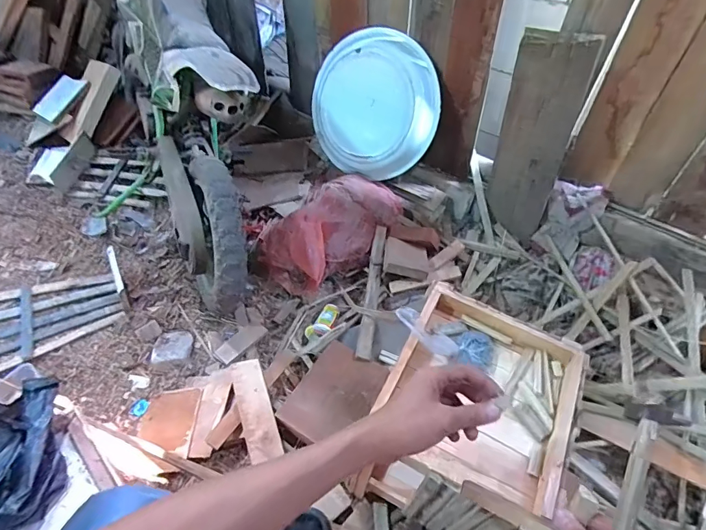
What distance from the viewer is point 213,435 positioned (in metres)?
0.774

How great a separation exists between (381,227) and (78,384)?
784 millimetres

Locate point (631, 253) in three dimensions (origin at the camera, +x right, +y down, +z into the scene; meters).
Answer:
(0.663, -0.027, 1.015)

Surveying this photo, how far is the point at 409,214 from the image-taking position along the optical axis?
1.223m

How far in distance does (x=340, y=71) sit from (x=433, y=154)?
0.341 metres

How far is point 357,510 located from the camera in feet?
2.446

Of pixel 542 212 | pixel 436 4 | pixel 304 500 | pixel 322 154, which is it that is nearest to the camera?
pixel 304 500

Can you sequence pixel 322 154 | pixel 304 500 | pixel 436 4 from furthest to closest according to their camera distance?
pixel 322 154 → pixel 436 4 → pixel 304 500

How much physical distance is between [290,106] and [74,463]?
1.200 metres

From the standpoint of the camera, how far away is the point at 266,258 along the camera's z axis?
3.633ft

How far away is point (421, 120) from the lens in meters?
1.090

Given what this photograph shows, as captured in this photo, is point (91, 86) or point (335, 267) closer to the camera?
point (335, 267)

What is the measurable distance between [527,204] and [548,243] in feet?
0.392

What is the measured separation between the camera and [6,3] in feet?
4.380

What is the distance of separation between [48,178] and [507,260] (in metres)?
1.409

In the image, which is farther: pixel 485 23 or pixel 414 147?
pixel 414 147

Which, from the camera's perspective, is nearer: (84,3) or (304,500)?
(304,500)

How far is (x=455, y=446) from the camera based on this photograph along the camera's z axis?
0.533m

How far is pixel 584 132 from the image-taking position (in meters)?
1.028

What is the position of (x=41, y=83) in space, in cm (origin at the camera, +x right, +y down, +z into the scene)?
(-108.2, -63.0, 148.0)

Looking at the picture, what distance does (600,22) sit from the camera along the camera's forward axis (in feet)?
2.848

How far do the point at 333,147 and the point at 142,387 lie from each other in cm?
76.9

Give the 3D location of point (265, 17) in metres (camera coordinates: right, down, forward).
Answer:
(-0.296, -0.832, 1.431)
